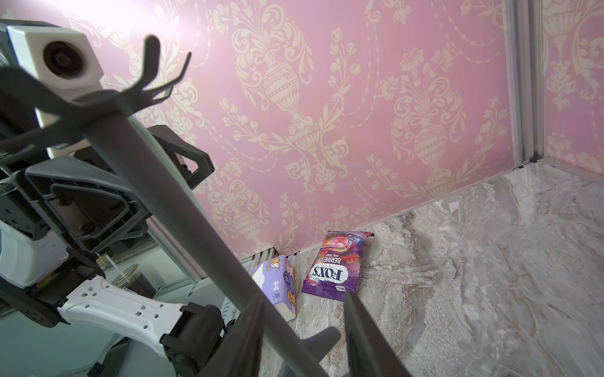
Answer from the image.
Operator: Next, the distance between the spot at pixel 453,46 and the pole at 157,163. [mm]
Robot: 586 millimeters
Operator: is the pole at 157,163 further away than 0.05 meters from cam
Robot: yes
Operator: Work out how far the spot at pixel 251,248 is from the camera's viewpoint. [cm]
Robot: 69.8 centimeters
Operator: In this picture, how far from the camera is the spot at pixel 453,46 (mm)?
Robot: 449 millimeters
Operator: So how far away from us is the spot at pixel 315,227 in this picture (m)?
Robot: 0.653 meters
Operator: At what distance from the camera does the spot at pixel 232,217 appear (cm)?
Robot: 65.3 centimeters
